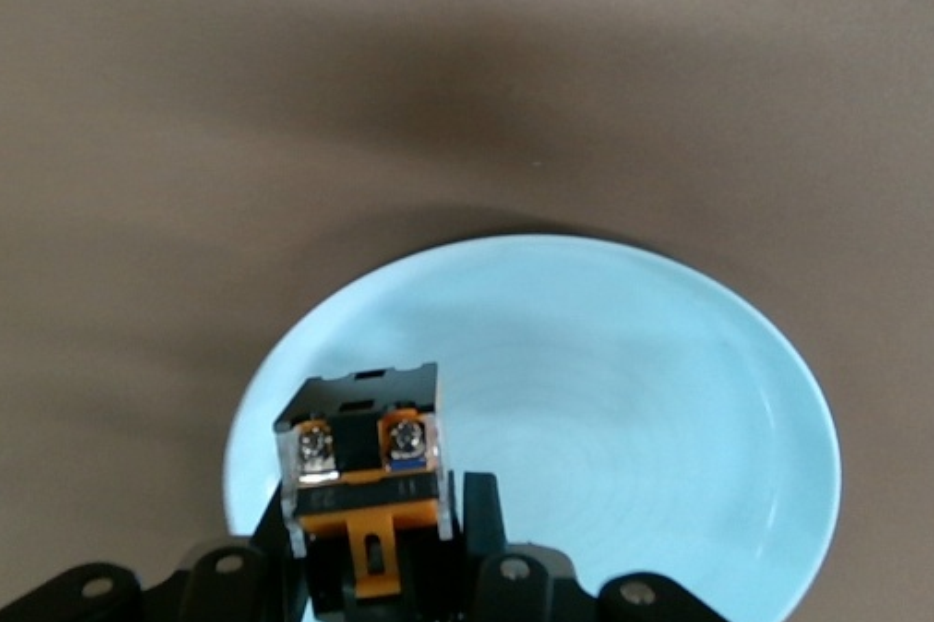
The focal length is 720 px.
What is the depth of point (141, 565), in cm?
25.0
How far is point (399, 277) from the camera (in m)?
0.196
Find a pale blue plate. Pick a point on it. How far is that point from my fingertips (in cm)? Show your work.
Where the fingertips would meet: pixel (395, 513), depth ≈ 16.4 cm
Pale blue plate: pixel (652, 430), depth ≈ 21.7 cm
Ahead = object depth - fingertip depth = 21.7 - 16.4 = 5.3 cm
Right of the fingertips ≈ 7.5 cm
Down from the fingertips ≈ -0.6 cm
Total distance = sqrt(ahead^2 + right^2 + down^2) = sqrt(5.3^2 + 7.5^2 + (-0.6)^2) = 9.2 cm
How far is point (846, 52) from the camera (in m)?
0.177
